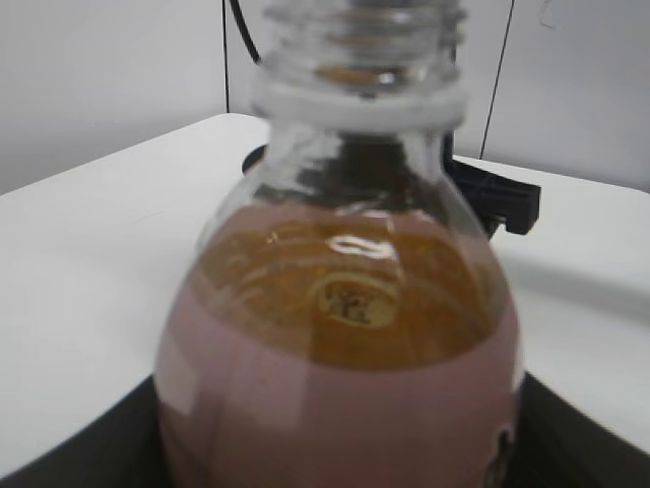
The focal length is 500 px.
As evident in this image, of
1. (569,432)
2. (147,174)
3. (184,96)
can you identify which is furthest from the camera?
(184,96)

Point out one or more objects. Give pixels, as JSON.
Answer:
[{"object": "bottle", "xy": [341, 346]}]

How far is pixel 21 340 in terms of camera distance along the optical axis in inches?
11.07

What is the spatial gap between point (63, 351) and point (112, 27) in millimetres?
403

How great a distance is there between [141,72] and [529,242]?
47.1cm

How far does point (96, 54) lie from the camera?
54.0 cm

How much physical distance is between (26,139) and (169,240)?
0.234 meters

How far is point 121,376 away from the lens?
263mm

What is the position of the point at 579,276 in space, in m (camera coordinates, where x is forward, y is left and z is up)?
(0.359, -0.180, -0.033)

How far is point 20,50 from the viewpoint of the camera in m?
0.472

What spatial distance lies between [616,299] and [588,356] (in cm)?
7.4

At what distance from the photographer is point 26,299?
1.026 ft

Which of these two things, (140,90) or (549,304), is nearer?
(549,304)

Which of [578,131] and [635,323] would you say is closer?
[635,323]

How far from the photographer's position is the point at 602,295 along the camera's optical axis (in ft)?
1.114

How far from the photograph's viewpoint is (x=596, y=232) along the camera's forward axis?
1.392ft

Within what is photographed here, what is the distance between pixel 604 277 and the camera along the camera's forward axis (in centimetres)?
36.0

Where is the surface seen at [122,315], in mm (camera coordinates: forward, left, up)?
(306, 125, -52)
